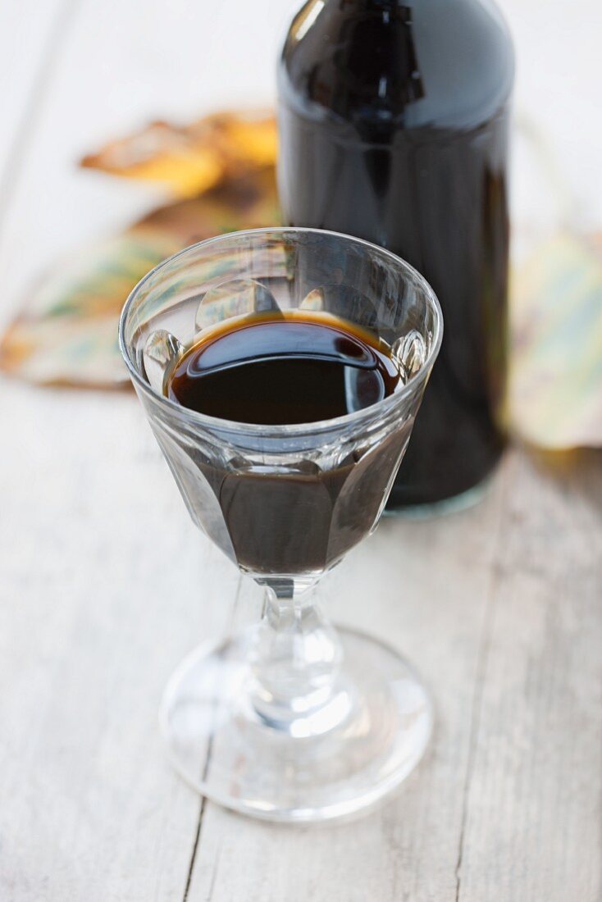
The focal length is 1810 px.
Operator: How big is the depth gap between the glass foot near x=300, y=745 and the stemmed glass near x=286, y=526?
Robot: 0.063 m.
Operator: How big is the depth gap between the spot at pixel x=95, y=96 and the glass rim near x=281, y=429?
Robot: 0.264 m.
Operator: How big is the depth gap between the dried leaf near x=191, y=152 and the dark brown liquid near x=289, y=395?
Robot: 0.195 m.
Operator: How big is the depth gap between the spot at pixel x=96, y=574 and the spot at pixel x=281, y=277?
Robot: 0.071 m.
Operator: How big is the depth gap between the spot at pixel x=66, y=310 and the glass stem near x=296, y=665?
Robot: 0.089 m.
Operator: Could you work out the distance between the dark brown liquid near x=289, y=395 and the dried leaf near x=191, y=152?
Robot: 0.215 m.
Operator: dist the glass foot near x=300, y=745 to the stemmed glass near x=286, y=526?
Robot: 0.085 m.
